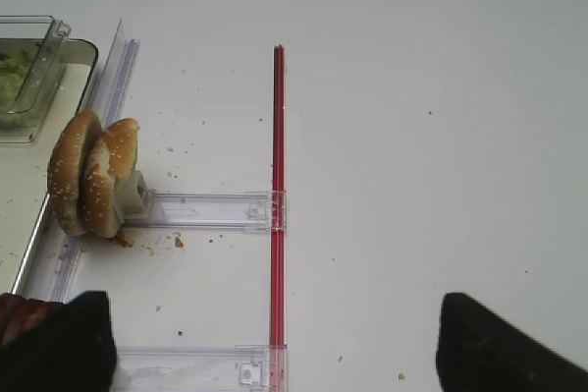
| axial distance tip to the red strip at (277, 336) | 18.5cm |
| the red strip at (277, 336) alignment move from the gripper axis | 0.2cm right, 14.7cm down |
